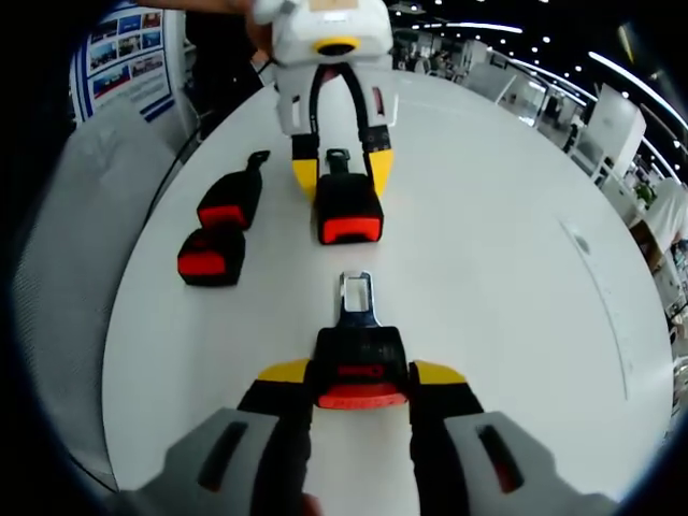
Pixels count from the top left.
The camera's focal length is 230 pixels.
Please report the distance between the lens and the spot at pixel [325, 320].
(A) 10.2 centimeters
(B) 14.6 centimeters
(C) 29.8 centimeters
(D) 20.9 centimeters
B
Please report the distance between the lens and the spot at pixel [389, 74].
(A) 3.8 centimeters
(B) 7.1 centimeters
(C) 13.2 centimeters
C
Please report the distance between the lens and the spot at pixel [512, 350].
(A) 7.1 centimeters
(B) 24.9 centimeters
(C) 13.3 centimeters
C
Please report the distance between the lens and the spot at pixel [421, 151].
(A) 20.5 centimeters
(B) 29.4 centimeters
B
Please report the distance between the lens and the spot at pixel [484, 416].
(A) 5.4 centimeters
(B) 3.4 centimeters
A
Please report the distance between the lens and the spot at pixel [414, 235].
(A) 39.1 centimeters
(B) 19.3 centimeters
B
At what distance from the camera does the spot at pixel [297, 339] appear?
(A) 7.5 centimeters
(B) 13.8 centimeters
B
